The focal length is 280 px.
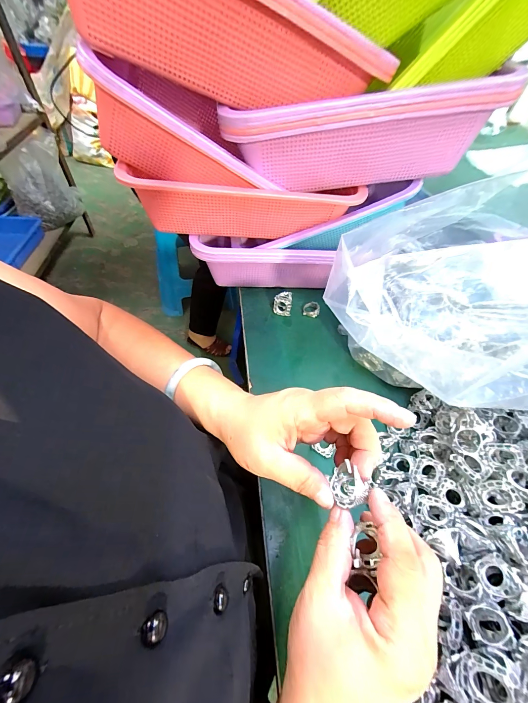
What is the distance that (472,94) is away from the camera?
0.26 meters

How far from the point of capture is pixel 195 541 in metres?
0.16

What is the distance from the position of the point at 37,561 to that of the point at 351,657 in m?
0.15

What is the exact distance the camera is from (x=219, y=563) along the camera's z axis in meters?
0.16

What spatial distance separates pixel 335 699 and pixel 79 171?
2.50 metres

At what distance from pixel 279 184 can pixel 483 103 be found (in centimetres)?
20.8

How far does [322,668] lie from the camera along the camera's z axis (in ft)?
0.47

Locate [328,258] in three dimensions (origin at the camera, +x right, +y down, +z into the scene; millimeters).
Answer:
(89, -128, 387)

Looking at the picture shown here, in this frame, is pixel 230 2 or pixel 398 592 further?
pixel 230 2

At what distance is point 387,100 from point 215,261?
24.0cm

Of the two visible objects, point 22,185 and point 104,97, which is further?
point 22,185

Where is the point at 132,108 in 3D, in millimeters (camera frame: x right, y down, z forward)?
(-119, -221, 256)

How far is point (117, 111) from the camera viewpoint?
0.863 feet

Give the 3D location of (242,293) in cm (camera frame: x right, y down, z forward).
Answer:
(-3.4, -9.4, 45.7)

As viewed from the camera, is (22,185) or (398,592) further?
(22,185)

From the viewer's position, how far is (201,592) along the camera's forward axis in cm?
14.2

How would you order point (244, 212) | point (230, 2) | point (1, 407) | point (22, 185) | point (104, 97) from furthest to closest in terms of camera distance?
point (22, 185) > point (244, 212) > point (104, 97) > point (230, 2) > point (1, 407)

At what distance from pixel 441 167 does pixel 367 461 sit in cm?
35.8

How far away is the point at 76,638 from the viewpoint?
99 mm

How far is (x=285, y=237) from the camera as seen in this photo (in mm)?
385

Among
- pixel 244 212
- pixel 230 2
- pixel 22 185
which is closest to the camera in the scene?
pixel 230 2

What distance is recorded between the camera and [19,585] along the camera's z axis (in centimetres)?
9.5

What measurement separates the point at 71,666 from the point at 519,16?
52.7 centimetres
